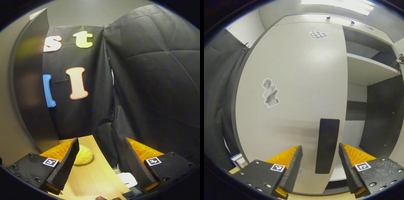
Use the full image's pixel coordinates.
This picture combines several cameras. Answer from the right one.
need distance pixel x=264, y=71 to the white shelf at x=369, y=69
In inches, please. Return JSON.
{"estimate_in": 13.1}
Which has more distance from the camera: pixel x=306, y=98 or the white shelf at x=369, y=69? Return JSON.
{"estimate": "white shelf at x=369, y=69"}
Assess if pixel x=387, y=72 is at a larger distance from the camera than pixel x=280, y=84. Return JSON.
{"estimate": true}
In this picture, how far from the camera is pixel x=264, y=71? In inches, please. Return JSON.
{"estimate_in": 6.9}
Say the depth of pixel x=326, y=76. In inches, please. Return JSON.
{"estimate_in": 6.4}
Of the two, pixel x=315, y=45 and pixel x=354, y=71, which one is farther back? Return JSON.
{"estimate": "pixel x=354, y=71"}
